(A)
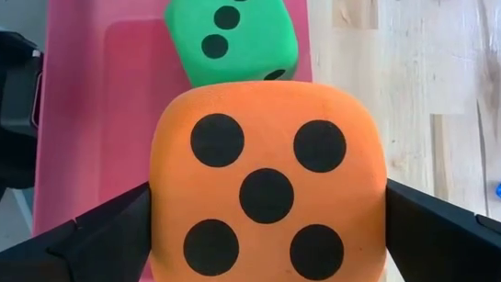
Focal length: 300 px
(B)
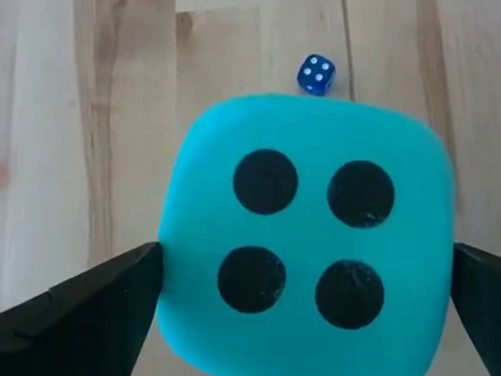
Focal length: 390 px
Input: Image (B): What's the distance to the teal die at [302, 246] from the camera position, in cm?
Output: Roughly 9.9 cm.
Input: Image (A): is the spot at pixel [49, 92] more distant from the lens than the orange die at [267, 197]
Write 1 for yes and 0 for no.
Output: 1
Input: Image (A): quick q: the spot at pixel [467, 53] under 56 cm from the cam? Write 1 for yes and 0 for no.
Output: 1
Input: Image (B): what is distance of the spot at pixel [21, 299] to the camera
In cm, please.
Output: Roughly 19.3 cm.
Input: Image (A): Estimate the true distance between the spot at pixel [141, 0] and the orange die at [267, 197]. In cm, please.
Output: Roughly 24.6 cm.
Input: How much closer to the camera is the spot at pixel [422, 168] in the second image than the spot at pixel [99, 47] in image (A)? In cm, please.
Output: 17.3 cm.
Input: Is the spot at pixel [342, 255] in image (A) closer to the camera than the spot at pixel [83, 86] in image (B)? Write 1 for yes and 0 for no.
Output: 1
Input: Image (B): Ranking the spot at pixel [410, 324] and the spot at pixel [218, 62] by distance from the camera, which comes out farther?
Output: The spot at pixel [218, 62].
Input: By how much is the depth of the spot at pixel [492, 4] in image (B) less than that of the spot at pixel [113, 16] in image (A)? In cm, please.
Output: 9.1 cm.
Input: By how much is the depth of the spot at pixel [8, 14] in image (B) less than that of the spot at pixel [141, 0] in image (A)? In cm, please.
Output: 4.9 cm.
